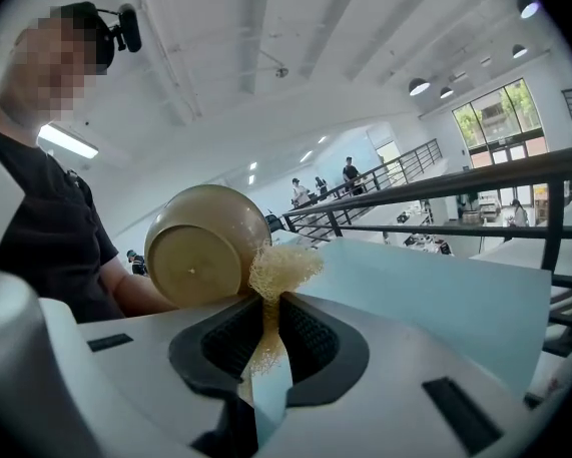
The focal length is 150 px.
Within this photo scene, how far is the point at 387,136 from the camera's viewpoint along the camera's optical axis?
424.9cm

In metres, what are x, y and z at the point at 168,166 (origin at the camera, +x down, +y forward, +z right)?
(-1.141, 2.172, -2.166)

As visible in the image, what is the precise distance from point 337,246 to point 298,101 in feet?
11.51

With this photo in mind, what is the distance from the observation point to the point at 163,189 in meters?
2.20

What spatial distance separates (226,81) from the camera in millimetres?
1866

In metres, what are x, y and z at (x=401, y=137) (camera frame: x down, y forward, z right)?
(-3.058, 4.067, 4.090)

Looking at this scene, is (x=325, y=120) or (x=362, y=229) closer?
(x=362, y=229)

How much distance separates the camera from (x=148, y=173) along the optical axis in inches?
80.33

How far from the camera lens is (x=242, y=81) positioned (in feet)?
6.84

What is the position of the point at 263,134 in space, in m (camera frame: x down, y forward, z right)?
(-1.922, 2.711, -0.423)

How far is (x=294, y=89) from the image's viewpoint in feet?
8.95

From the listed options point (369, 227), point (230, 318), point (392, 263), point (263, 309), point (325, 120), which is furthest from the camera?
point (325, 120)

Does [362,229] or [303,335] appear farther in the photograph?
[362,229]

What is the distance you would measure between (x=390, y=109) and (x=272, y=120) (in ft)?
13.95

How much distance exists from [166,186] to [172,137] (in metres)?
0.98

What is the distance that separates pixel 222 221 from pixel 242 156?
9.886 ft

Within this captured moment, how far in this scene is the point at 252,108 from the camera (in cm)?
253.4

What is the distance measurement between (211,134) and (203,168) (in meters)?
0.71

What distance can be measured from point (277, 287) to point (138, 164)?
3540mm

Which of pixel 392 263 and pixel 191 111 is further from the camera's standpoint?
pixel 191 111

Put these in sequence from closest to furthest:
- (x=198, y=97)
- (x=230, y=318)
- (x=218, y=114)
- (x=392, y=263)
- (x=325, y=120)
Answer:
(x=230, y=318)
(x=392, y=263)
(x=198, y=97)
(x=218, y=114)
(x=325, y=120)

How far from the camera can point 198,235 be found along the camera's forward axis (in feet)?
0.28

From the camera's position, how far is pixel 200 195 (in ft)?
0.32
